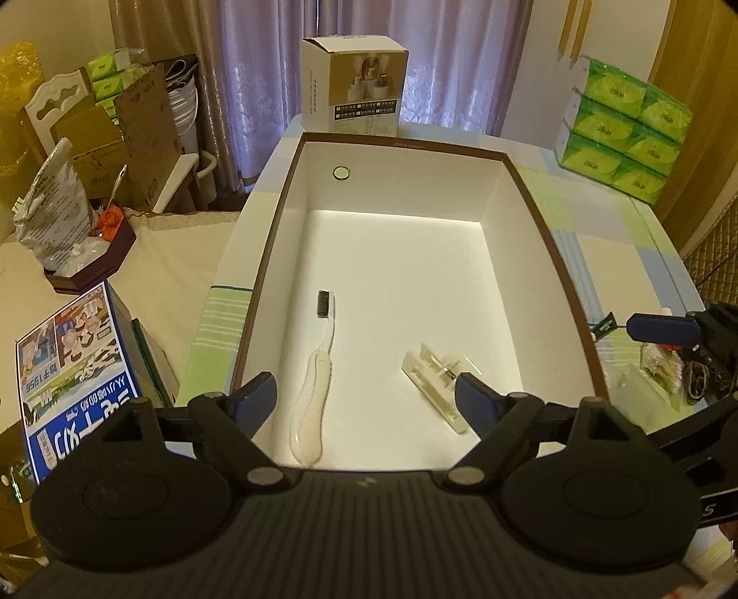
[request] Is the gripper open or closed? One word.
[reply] Open
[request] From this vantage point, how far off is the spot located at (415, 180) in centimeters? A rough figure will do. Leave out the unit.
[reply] 40
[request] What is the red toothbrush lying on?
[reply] The toothbrush is white, not red, and it lies on the white bottom of the open box.
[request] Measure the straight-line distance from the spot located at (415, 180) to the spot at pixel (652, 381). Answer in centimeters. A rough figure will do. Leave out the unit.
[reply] 41
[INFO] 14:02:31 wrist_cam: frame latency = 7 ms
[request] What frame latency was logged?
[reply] The logged frame latency was 7 ms.
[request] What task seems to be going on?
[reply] The gripper seems to be handling a toothbrush and a small white plastic piece, perhaps to put the brush in a holder.
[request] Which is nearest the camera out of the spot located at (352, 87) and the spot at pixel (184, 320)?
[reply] spot located at (352, 87)
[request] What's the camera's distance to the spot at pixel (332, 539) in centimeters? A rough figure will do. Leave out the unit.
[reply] 4
